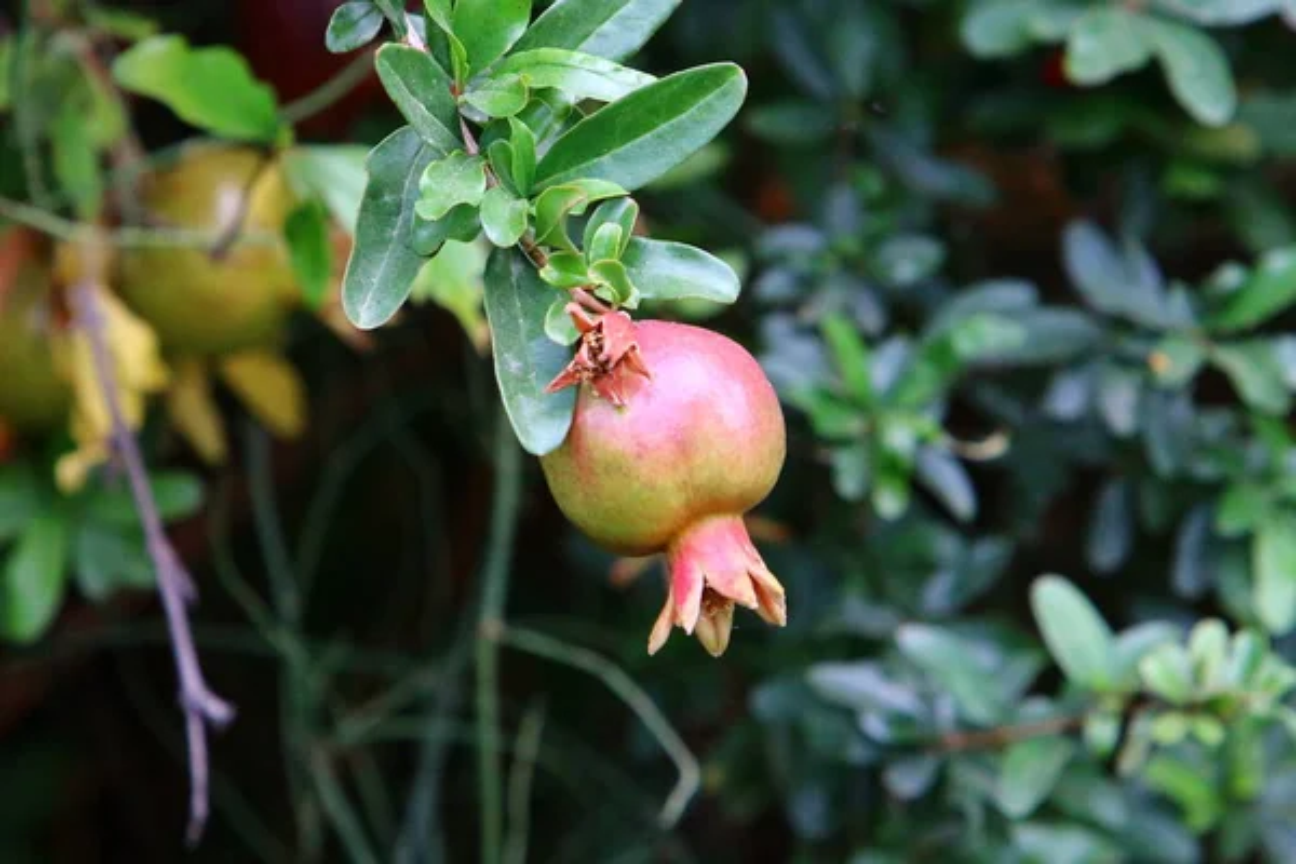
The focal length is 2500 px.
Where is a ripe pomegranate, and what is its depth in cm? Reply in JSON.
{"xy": [675, 463], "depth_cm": 60.7}
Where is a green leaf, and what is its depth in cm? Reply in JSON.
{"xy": [646, 130], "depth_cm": 64.1}
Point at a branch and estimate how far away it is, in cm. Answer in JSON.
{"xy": [156, 547], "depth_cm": 86.5}
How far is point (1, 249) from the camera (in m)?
1.013
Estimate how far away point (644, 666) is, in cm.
116.1
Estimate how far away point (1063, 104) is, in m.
1.066
